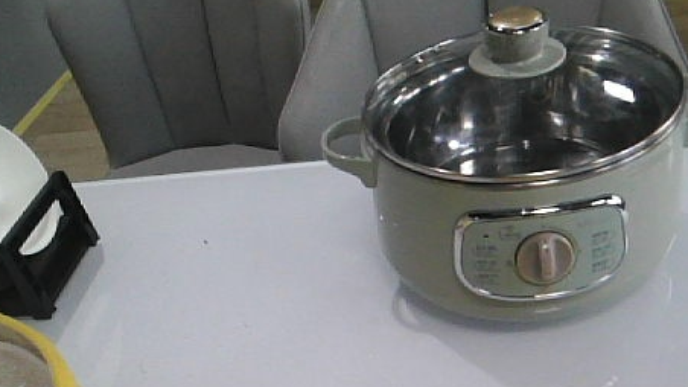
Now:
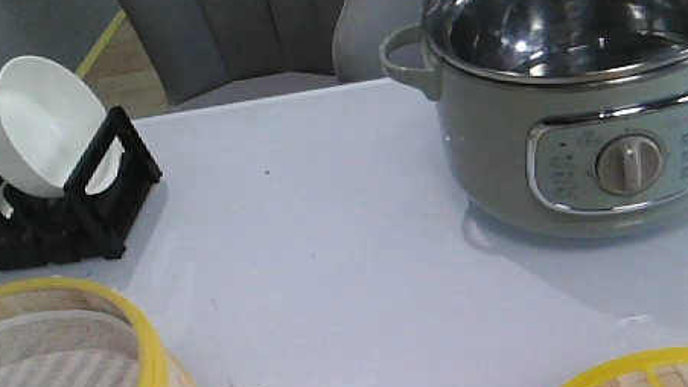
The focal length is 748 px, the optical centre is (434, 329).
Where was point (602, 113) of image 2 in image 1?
[522, 211]
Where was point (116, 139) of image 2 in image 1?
[56, 202]
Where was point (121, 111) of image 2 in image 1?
[62, 176]
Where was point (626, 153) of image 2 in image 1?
[542, 247]
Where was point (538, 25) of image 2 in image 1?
[468, 124]
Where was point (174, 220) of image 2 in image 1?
[108, 283]
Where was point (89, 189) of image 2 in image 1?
[23, 250]
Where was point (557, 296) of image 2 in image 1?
[478, 374]
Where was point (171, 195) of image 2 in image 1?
[106, 259]
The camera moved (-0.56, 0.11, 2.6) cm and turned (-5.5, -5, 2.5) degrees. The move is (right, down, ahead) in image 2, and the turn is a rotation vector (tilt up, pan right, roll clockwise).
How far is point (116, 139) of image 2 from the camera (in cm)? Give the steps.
In image 1: (56, 202)
Lens distortion: small
Without the rotation = (56, 202) rotated by (5.5, 5, -2.5) degrees = (122, 148)
Shift in y = 148 - 139 = 9 px, too small to triangulate
Depth by eye ≈ 67.9 cm
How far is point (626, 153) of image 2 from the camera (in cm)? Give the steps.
In image 1: (542, 247)
Lens distortion: small
Without the rotation = (542, 247) rotated by (5.5, 5, -2.5) degrees = (607, 165)
Shift in x = 607 - 626 = -19 px
Pixels from centre = 607 - 434 = 173 px
Depth = (focal length · move right - pixels from centre · move ahead) / shift = (748 · (-0.56) - 173 · 2.6) / (-19) = (-418.88 - 449.8) / (-19) = -868.68 / (-19) = 45.7 cm
